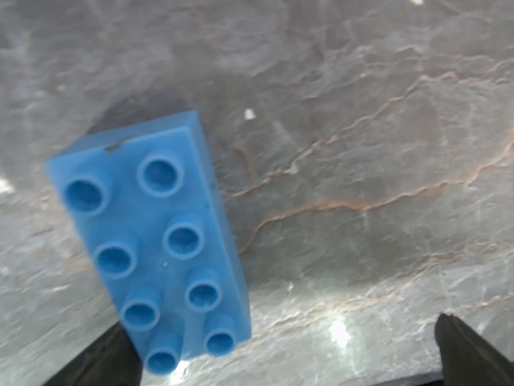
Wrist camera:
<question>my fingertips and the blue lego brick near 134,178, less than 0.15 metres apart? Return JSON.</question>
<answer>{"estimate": true}</answer>
